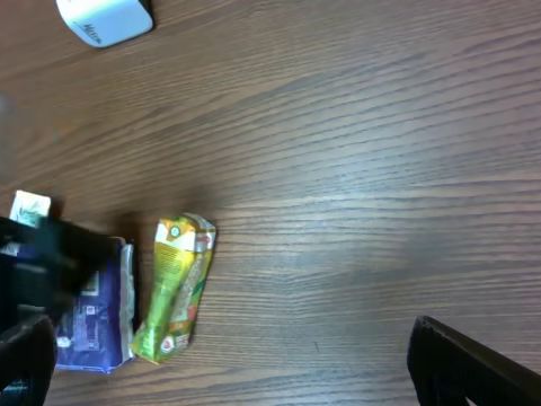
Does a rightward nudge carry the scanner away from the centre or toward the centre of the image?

Toward the centre.

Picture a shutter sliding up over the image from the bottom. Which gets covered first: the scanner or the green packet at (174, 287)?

The green packet.

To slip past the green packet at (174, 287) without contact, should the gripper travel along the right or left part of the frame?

Right.

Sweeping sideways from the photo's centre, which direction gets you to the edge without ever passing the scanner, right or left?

Right.

